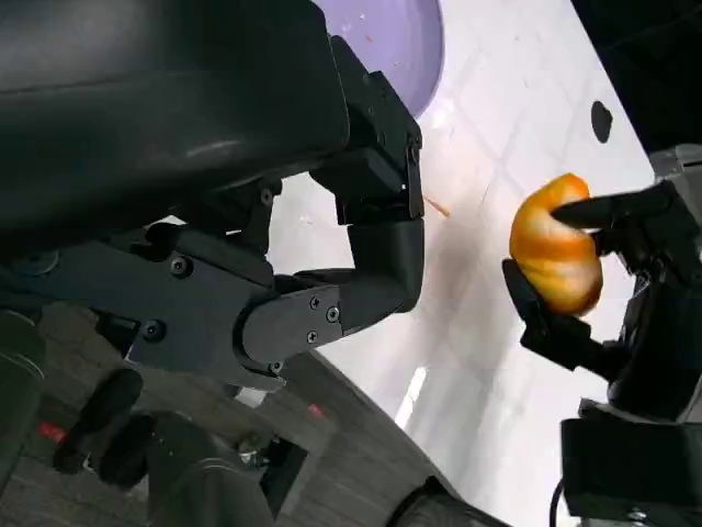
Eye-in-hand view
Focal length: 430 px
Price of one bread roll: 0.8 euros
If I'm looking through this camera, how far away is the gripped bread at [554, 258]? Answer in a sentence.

The gripped bread at [554, 258] sits about 26.3 centimeters away.

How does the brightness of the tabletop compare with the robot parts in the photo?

The tabletop is bright, with some glare, while the robot parts are very dark.

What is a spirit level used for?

It is used to check whether a surface is perfectly horizontal or vertical.

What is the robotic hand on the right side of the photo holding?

It is holding a curved, golden-orange item that looks like a bread roll or croissant.

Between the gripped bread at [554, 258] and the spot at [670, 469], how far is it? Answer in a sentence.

The distance is about 12.1 centimeters.

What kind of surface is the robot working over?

It is working over a shiny white tabletop.

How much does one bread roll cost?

0.8 euros

